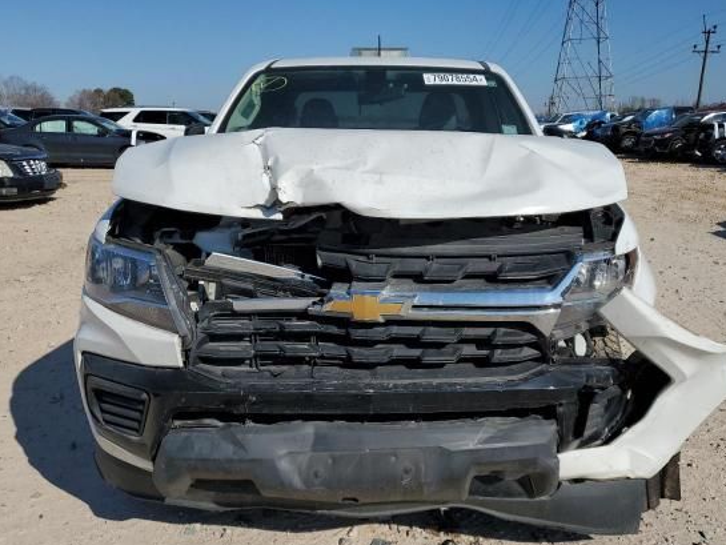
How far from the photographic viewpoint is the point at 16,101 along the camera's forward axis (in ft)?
215

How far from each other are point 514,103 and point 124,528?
120 inches

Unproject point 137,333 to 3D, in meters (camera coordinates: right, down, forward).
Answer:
(-0.69, 0.19, 2.10)

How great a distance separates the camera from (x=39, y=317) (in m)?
5.35

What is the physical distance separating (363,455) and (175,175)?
1.08 meters

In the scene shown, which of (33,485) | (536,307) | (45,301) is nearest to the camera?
(536,307)

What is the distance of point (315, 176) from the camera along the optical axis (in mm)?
2132

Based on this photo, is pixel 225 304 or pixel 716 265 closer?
pixel 225 304

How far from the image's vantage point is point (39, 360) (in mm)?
4451

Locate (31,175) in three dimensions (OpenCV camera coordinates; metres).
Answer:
(-5.45, -1.60, 11.21)

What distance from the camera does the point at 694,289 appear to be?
6035 millimetres

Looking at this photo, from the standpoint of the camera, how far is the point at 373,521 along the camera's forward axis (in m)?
2.68

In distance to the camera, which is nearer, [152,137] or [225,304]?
[225,304]

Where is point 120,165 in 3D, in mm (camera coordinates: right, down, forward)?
(-854, -376, 2397)

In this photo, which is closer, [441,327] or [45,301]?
[441,327]

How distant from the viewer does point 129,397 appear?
6.90ft

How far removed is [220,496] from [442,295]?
0.93m

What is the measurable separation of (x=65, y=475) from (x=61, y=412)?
68 cm

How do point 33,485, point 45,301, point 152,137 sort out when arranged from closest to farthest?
point 33,485 → point 45,301 → point 152,137

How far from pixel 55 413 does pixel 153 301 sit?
1948mm

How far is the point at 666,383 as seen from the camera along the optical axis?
206 centimetres

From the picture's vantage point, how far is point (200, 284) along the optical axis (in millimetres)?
2375

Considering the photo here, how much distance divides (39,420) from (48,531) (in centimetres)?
106
